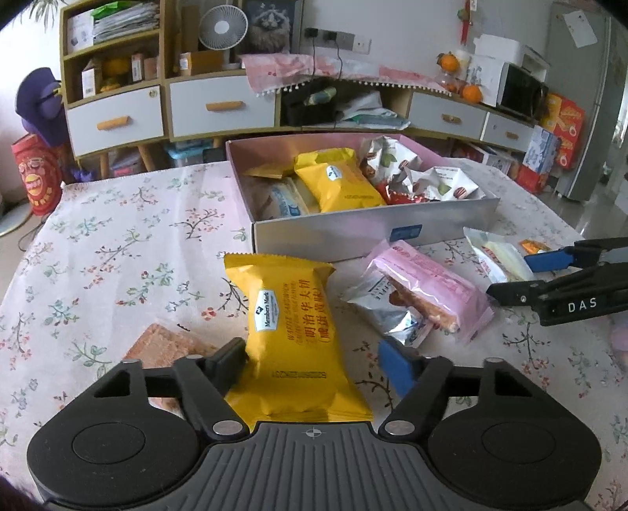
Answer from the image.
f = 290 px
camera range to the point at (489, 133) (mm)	1182
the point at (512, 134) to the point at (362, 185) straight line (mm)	1576
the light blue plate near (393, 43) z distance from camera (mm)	not in the image
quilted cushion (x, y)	quilted cushion not visible
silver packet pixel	(389, 315)
